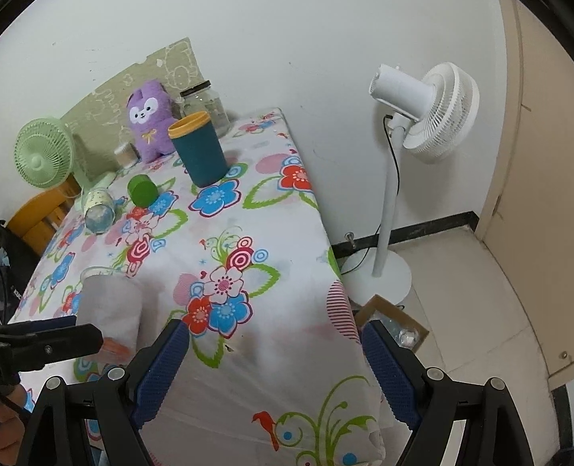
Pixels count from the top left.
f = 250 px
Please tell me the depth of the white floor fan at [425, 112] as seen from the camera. ~46.5 centimeters.
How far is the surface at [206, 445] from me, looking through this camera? ~11.7 centimeters.
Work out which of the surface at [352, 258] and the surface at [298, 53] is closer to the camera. The surface at [298, 53].
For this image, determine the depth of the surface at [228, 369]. ~15.9 centimeters.
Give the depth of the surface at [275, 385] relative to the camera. ~14.6 centimeters.
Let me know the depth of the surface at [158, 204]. ~37.3 centimeters.
